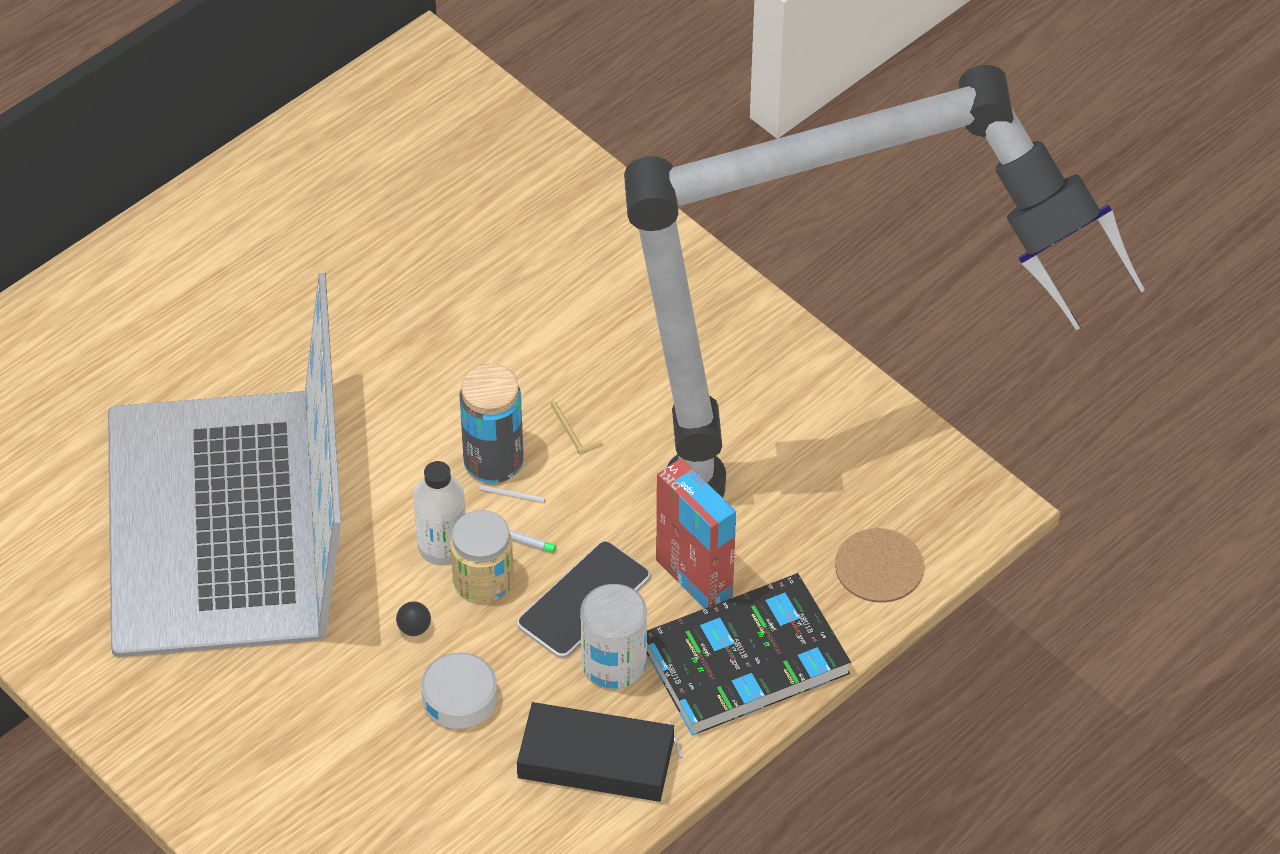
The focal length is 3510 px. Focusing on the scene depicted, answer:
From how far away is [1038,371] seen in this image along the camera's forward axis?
5352mm

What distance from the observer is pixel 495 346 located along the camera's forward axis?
428.1 centimetres

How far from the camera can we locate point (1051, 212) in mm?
3877

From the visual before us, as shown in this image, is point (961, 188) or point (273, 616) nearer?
point (273, 616)

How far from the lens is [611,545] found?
161.05 inches

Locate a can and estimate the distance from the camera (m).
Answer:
[614,636], 3.894 m

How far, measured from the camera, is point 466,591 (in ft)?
13.240

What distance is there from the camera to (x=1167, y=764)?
4925 millimetres

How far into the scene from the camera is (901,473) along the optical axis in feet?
13.666

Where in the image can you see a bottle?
(437, 512)

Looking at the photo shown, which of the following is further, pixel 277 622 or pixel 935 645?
pixel 935 645

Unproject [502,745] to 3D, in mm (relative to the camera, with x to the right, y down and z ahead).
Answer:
(-154, 357, 3933)

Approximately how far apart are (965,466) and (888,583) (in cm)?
19.9

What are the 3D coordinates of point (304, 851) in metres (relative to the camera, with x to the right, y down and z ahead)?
(-0.368, 0.465, 3.850)

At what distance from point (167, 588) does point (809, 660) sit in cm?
74.4

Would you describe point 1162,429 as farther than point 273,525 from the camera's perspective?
Yes

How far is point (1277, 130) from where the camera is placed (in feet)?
18.548

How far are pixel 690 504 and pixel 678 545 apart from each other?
0.098m

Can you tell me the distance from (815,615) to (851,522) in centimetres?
15.8
